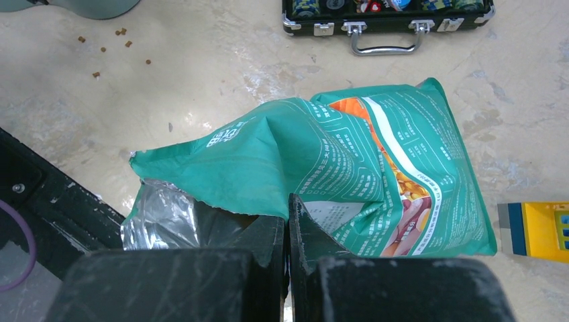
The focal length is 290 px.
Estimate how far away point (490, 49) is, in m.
0.434
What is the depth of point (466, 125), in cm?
41.4
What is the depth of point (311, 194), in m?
0.171
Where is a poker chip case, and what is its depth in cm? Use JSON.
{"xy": [321, 23], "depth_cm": 41.2}
